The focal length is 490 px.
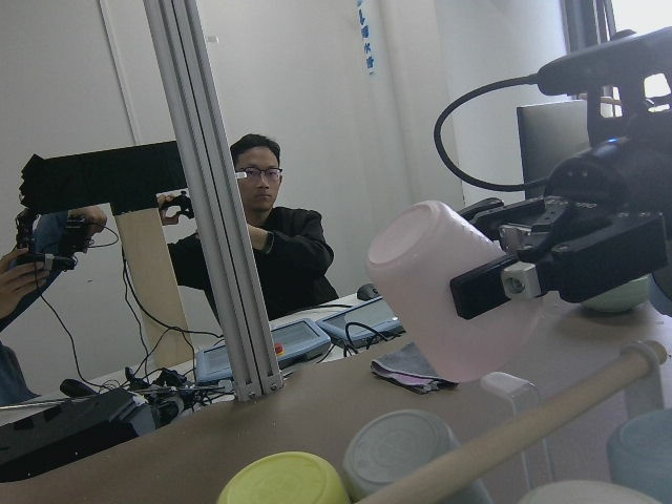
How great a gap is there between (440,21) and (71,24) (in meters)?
1.691

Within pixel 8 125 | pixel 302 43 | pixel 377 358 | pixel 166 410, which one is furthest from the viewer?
pixel 302 43

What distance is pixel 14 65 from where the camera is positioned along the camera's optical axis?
212.3cm

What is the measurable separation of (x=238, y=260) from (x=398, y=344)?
294 millimetres

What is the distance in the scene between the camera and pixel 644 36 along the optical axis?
0.850 feet

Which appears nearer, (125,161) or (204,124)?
(204,124)

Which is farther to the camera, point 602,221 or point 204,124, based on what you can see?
point 204,124

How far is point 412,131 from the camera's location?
8.474ft

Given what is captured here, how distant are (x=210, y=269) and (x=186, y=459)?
0.235m

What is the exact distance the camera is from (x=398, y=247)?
0.261 m

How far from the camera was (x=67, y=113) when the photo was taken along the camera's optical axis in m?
2.228

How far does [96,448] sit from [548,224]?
2.136 ft

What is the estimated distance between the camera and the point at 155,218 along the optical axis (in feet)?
3.876

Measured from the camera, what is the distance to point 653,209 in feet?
0.832

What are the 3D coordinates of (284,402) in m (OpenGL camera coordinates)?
(-0.071, -0.200, -0.662)

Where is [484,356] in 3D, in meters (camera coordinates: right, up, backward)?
(0.080, -0.055, -0.264)

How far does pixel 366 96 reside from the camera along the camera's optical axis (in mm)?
2689

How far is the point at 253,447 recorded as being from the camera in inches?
22.19

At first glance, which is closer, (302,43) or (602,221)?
(602,221)

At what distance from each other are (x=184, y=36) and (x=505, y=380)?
1.861ft

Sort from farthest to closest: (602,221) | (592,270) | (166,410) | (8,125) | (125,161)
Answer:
(8,125) > (125,161) > (166,410) > (602,221) > (592,270)

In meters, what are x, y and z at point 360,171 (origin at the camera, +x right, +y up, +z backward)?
(0.140, 0.483, -2.833)

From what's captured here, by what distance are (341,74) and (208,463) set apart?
249.6 cm
